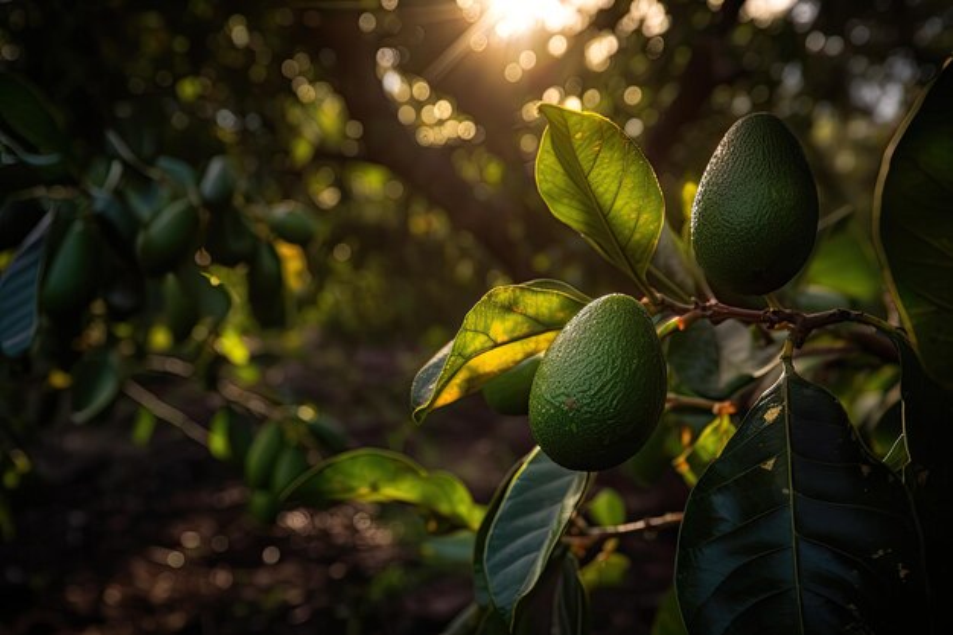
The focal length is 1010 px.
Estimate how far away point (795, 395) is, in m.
0.52
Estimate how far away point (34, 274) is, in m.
0.77
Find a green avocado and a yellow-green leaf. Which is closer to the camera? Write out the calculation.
Green avocado: at (755, 209), depth ~ 50.2 cm
Yellow-green leaf: at (602, 188), depth ~ 55.4 cm
Comparison: 50.2 < 55.4
Closer: green avocado
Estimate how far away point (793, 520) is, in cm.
49.3
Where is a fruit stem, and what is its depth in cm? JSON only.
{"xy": [775, 319], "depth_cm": 54.3}
